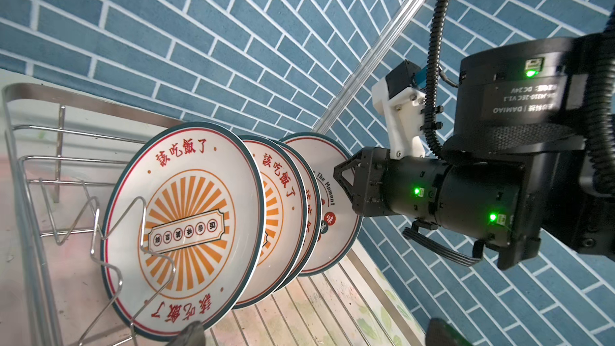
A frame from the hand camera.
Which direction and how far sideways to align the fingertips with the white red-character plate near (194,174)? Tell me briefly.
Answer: Taken left-right from the claw, the white red-character plate near (194,174) is located 11.7 cm left.
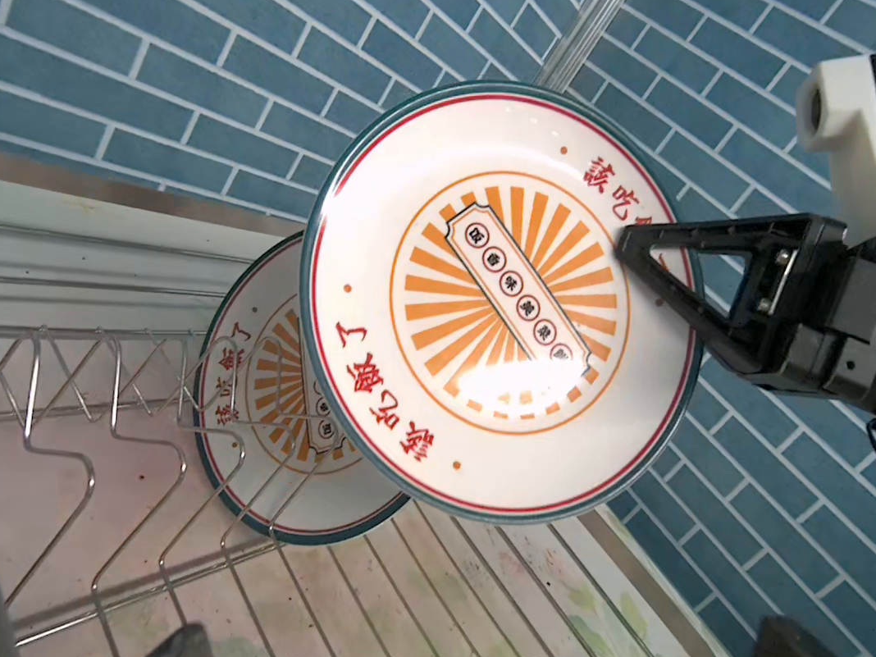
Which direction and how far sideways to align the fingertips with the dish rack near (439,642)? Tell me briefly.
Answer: Taken left-right from the claw, the dish rack near (439,642) is located 2.4 cm left.
